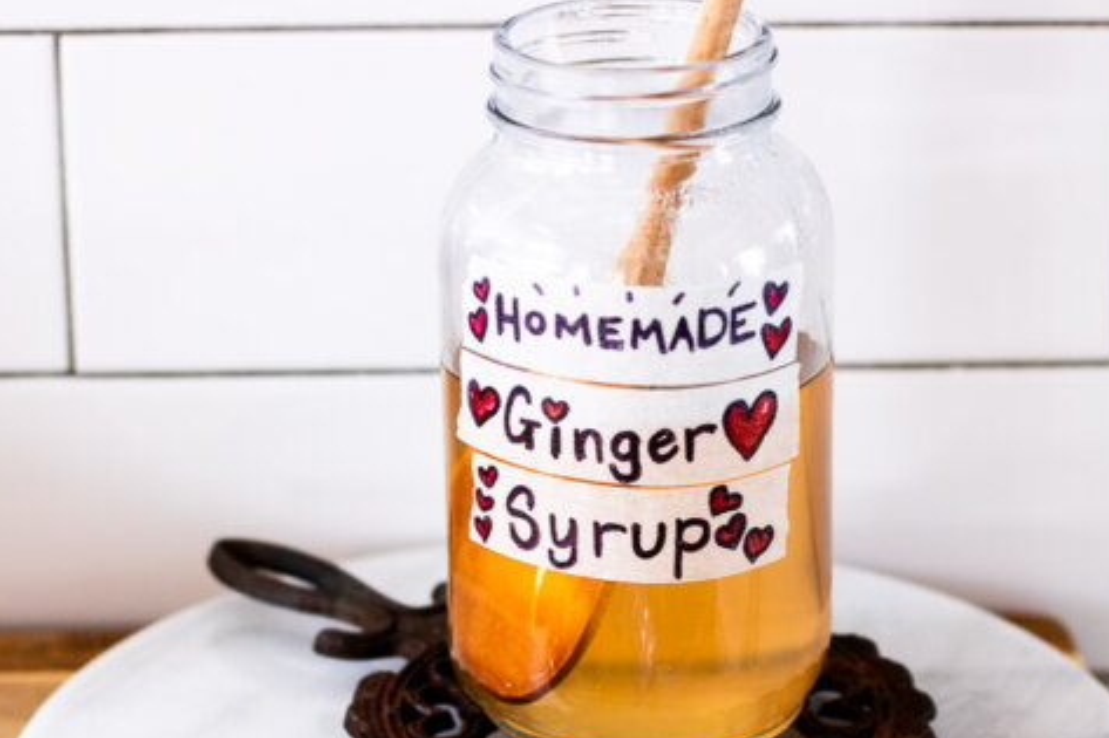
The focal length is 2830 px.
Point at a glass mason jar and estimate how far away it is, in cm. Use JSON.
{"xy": [638, 392], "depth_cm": 64.9}
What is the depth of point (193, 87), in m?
0.796
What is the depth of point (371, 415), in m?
0.834
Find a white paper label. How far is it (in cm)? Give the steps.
Position in the image: (631, 422)
Endpoints: (463, 394), (795, 451)
Apparent size = sqrt((795 - 463)**2 + (451 - 394)**2) = 337 px
True size ~ 7.8 cm
Distance from the camera = focal length * true size / apparent size = 2830 * 7.8 / 337 = 65.5 cm
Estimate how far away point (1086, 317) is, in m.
0.822
